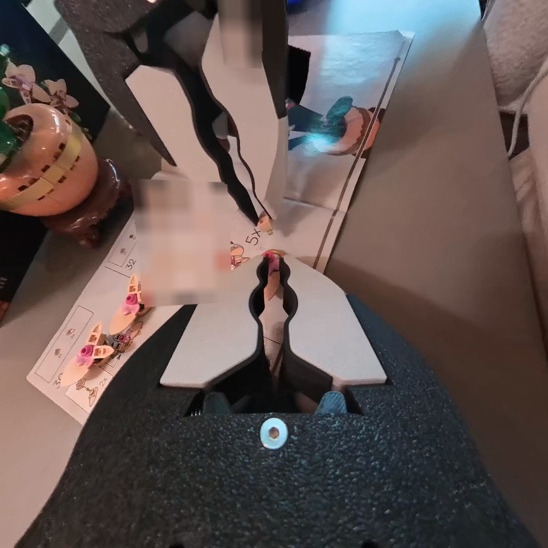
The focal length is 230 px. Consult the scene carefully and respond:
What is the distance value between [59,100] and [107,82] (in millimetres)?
186

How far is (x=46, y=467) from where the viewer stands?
0.147 m

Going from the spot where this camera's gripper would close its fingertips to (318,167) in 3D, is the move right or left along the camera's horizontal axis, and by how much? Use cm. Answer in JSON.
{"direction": "right", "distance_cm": 3.4}

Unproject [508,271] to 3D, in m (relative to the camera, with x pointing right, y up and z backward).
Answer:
(0.131, 0.001, -0.128)

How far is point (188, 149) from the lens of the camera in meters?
0.121

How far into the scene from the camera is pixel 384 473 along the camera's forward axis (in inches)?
1.72

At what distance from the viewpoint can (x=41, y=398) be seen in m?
0.165

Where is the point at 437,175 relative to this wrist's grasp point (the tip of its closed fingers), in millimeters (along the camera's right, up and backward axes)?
(111, 58, -12)

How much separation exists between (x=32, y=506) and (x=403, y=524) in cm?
22.3

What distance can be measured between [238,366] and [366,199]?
0.474 feet

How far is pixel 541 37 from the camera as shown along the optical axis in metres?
0.150

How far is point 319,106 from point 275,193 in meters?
0.128

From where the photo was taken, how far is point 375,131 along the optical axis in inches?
7.06

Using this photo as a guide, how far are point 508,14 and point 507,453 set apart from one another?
0.270 metres

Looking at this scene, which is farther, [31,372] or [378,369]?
[31,372]

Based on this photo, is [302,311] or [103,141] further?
[103,141]

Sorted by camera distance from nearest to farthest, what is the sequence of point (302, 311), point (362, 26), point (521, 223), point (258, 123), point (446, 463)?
point (446, 463) < point (302, 311) < point (258, 123) < point (521, 223) < point (362, 26)

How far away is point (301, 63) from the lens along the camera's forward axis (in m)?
0.115

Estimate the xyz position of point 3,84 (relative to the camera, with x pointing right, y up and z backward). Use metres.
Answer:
(-0.218, 0.153, -0.185)

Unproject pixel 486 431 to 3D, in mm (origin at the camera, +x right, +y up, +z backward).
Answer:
(100, -74, -108)

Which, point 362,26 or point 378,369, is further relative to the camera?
point 362,26

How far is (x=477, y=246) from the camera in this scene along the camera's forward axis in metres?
0.136

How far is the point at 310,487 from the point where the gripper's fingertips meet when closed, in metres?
0.113

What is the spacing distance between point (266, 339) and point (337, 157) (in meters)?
0.146

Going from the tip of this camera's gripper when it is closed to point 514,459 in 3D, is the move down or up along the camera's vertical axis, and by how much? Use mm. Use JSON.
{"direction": "down", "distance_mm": 92}

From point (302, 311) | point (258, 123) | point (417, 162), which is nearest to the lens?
point (302, 311)

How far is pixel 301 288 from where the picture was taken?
99mm
